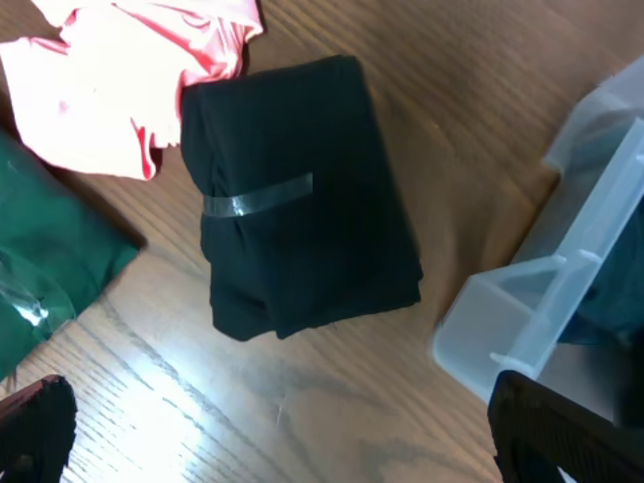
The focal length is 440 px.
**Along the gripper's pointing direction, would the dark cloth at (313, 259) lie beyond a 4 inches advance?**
Yes

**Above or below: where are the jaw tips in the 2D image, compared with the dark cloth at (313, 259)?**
Below

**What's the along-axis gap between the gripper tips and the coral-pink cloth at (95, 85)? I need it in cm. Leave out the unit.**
24.2

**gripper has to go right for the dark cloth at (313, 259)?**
Yes

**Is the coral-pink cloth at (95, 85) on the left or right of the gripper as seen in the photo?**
left

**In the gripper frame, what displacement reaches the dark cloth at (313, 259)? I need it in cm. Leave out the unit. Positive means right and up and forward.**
2.5, -5.6, 16.7

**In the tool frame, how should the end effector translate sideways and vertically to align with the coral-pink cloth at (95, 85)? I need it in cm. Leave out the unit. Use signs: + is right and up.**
-12.1, 3.8

